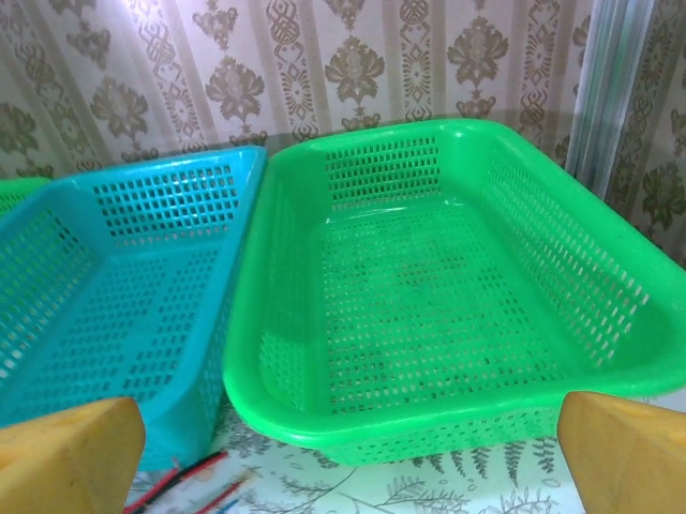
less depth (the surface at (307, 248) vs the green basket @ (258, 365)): green basket @ (258, 365)
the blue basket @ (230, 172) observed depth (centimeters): 47.7
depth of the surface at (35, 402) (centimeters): 34.8
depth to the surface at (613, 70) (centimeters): 46.6
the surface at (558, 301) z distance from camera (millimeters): 333
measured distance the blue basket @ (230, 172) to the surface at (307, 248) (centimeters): 12.6
